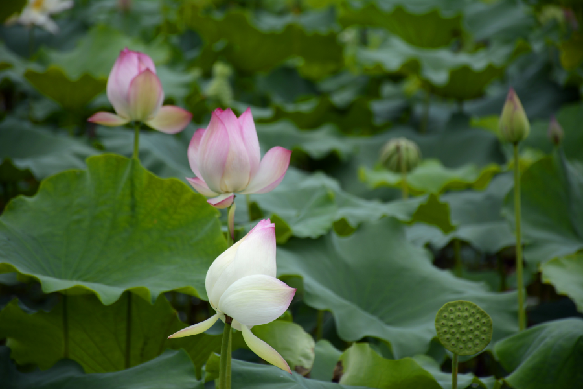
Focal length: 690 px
How far apart, point to point, are the green stem at pixel (518, 242) and the pink lotus bud at pixel (139, 96) in cm?
My estimate is 76.4 centimeters.

Jaw opening for the green lotus seed pod at pixel (463, 327) in cm?
7.9 centimeters wide.

Which one is closer to the lens, the green stem at pixel (518, 242) or the white lotus flower at pixel (247, 290), in this image?
The white lotus flower is the nearer one.

What is the longest measurement of the lotus bud on tall stem at pixel (517, 134) in cm?
44.5 centimeters, roughly.

